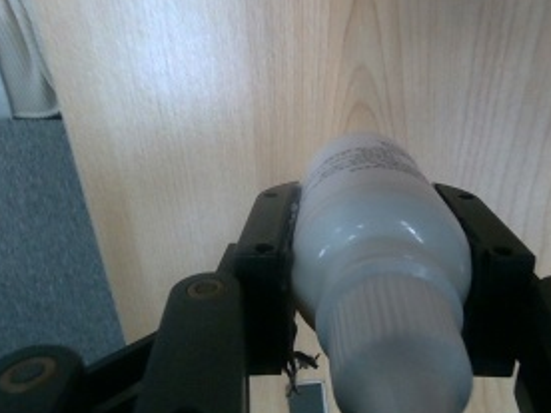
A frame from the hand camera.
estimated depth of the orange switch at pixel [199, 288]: Not in view.
lens-to-point [404, 90] distance: 17.6 centimetres.
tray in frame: No.
shallower of point [154, 10] and point [208, 346]: Point [208, 346].
the white plastic bottle at pixel [378, 252] z-depth: 6.7 centimetres.
